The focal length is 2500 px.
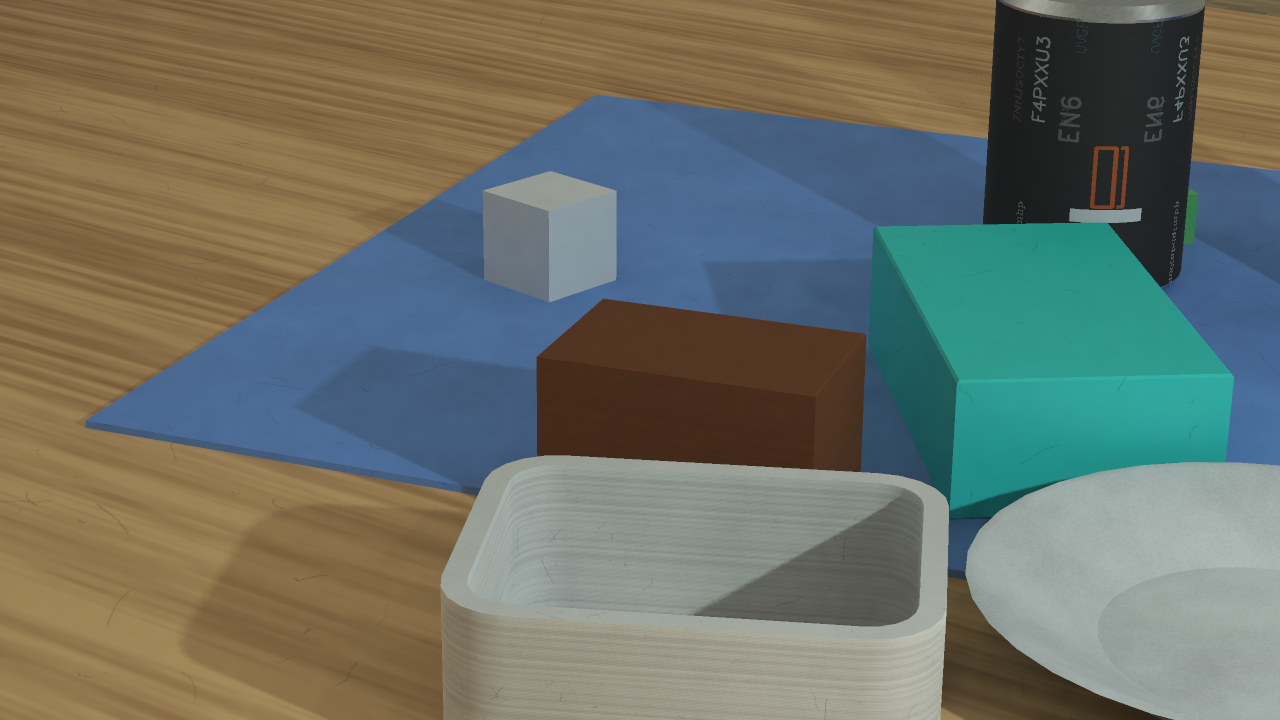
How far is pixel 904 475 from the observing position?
0.76 m

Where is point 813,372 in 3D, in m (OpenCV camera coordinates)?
(0.049, 0.004, 0.700)

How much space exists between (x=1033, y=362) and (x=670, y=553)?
0.443 ft

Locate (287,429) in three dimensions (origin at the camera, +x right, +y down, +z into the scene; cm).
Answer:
(-11.2, 2.2, 79.2)

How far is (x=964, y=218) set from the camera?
1.00m

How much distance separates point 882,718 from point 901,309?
0.25 m

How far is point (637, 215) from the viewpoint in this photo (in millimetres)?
1000

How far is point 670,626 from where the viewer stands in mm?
574

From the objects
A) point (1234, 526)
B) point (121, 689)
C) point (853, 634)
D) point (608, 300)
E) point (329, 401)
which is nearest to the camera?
point (853, 634)

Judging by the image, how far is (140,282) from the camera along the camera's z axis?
0.93 m

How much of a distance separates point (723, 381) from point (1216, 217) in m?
0.38

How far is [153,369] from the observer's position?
84.6 cm

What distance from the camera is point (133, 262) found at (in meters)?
0.95

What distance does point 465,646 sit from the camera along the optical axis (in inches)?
23.05

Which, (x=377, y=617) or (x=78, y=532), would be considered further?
(x=78, y=532)

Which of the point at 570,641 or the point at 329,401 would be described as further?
the point at 329,401

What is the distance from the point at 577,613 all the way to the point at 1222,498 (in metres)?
0.22
